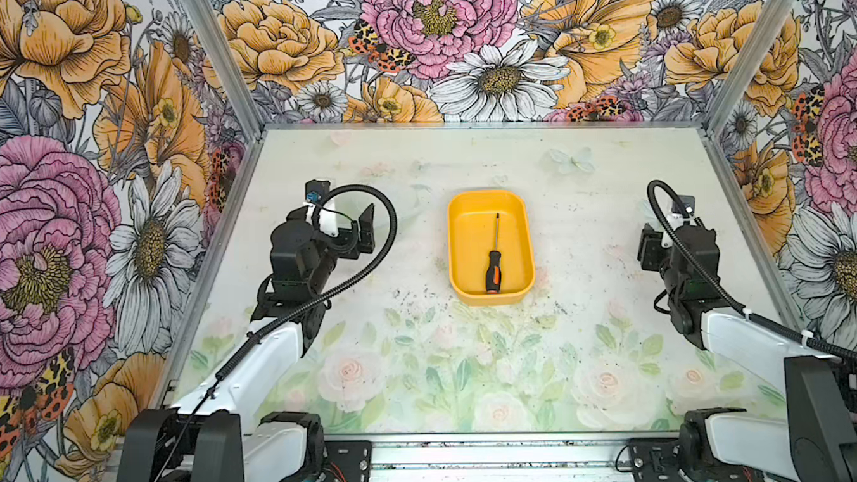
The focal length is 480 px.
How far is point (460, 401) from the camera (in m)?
0.82
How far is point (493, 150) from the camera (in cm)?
119.5
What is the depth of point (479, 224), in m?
1.04
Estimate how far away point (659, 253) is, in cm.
82.5
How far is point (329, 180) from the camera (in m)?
0.74
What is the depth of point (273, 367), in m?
0.56
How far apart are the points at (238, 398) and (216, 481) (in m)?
0.07
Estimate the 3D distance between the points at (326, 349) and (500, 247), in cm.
38.7
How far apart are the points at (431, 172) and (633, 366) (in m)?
0.59
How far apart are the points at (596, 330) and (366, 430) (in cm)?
44.2
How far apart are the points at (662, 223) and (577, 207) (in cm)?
43.5
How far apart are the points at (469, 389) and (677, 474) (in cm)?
34.4
